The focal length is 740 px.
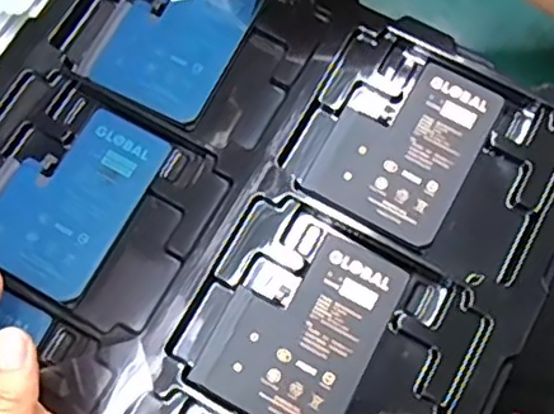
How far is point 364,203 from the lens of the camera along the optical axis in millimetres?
348

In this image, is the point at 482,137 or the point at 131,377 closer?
the point at 131,377

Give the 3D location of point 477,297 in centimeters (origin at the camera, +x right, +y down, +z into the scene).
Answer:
(8.8, 4.0, 33.0)

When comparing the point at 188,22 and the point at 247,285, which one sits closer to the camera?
the point at 247,285

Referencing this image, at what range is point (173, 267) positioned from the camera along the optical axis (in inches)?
13.29

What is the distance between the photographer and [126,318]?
331 mm

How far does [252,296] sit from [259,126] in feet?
0.270

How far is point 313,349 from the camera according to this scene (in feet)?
1.074

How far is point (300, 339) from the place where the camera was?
329mm

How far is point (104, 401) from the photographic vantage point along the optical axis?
0.313m

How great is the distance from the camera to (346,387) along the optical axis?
32.4 centimetres

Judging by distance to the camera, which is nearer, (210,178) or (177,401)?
(177,401)

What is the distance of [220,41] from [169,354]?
156 mm

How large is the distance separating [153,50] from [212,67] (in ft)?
0.106

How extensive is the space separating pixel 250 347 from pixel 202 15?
169mm

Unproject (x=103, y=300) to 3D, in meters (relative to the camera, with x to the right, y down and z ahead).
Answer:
(-0.079, 0.043, 0.333)

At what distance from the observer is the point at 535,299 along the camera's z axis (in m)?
0.327

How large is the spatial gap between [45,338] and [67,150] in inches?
3.55

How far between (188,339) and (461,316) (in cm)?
12.1

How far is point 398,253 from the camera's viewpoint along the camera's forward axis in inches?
13.43

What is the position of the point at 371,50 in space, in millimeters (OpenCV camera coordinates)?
(47, -79, 371)
